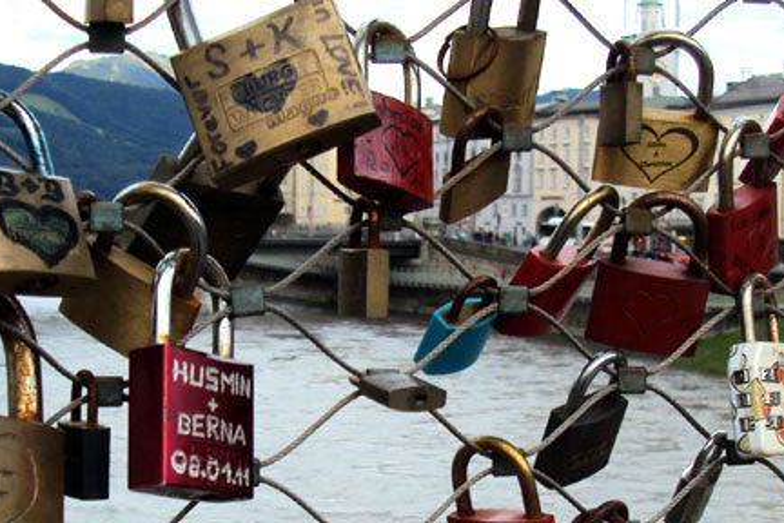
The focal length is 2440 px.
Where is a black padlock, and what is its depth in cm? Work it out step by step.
Pixel: (585, 429)
Endpoints: (559, 482), (617, 353)
Size in the image = sqrt((617 - 559)^2 + (482 - 353)^2) = 141 px
Actual size: about 5.5 cm
Distance = focal length * actual size / size in the image = 2440 * 5.5 / 141 = 95.2 cm
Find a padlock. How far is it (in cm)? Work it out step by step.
Pixel: (189, 404)
Endpoints: (175, 251), (198, 498)
Size in the image = sqrt((198 - 175)^2 + (498 - 251)^2) = 248 px
Actual size: about 7.5 cm
Distance = focal length * actual size / size in the image = 2440 * 7.5 / 248 = 73.8 cm
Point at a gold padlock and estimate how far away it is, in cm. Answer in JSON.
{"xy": [20, 213], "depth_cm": 73.8}
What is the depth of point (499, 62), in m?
0.93
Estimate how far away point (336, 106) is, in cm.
79.1
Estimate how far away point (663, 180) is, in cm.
97.6
